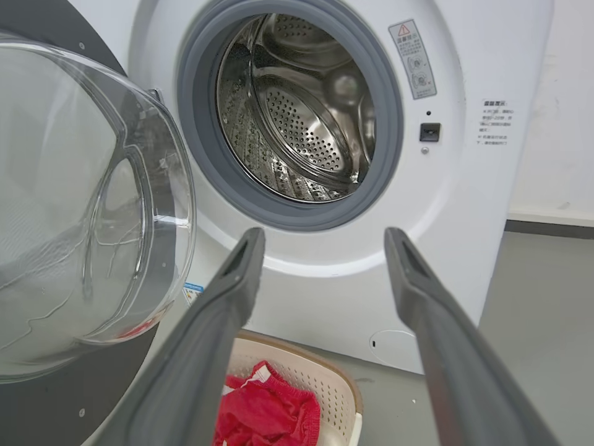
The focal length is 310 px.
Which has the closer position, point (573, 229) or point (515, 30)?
point (515, 30)

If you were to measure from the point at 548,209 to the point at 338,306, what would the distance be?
2.536 ft

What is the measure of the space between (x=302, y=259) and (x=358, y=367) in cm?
28.0

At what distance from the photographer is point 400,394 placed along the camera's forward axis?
0.577m

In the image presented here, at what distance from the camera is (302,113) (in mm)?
810

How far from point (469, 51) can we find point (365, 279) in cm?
34.0

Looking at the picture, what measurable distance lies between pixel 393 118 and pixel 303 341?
1.616 feet

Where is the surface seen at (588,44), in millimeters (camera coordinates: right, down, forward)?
(691, -425, 646)

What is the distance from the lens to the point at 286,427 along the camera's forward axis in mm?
489

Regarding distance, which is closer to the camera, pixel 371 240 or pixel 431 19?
pixel 431 19

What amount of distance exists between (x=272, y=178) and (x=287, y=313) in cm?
34.6

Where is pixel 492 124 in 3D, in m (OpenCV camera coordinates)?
(0.207, -0.105, 0.308)

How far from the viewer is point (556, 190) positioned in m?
0.827

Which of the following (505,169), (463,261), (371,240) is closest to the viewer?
(505,169)

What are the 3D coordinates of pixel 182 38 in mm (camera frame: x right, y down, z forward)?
(-159, -254, 427)

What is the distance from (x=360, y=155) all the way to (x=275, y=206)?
1.186 feet

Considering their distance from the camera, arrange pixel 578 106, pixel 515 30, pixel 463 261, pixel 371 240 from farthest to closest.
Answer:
pixel 578 106 → pixel 371 240 → pixel 463 261 → pixel 515 30

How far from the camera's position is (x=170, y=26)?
1.395ft

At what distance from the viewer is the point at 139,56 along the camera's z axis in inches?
18.28

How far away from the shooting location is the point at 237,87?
0.768 meters

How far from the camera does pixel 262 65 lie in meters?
0.791

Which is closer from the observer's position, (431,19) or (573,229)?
(431,19)

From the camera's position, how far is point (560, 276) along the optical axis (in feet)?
2.470
